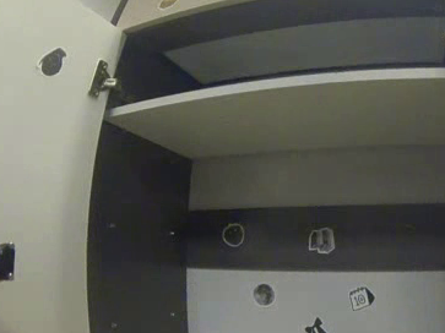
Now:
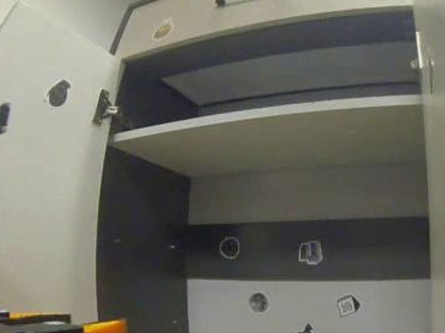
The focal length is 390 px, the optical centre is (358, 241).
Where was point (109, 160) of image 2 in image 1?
[105, 137]
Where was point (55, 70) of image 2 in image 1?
[51, 37]
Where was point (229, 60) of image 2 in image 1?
[240, 32]
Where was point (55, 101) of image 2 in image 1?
[49, 69]
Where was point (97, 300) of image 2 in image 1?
[88, 289]
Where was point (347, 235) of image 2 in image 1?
[362, 223]
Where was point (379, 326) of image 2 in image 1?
[396, 321]
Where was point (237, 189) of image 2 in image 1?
[243, 172]
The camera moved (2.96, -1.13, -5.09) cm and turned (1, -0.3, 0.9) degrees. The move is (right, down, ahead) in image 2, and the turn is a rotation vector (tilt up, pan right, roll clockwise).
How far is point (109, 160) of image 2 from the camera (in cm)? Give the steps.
Match in image 1: (105, 137)
Lens distortion: too large to triangulate
Estimated depth ≈ 50.8 cm
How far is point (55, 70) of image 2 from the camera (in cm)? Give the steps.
Match in image 1: (51, 37)
Lens distortion: too large to triangulate
Estimated depth ≈ 36.8 cm
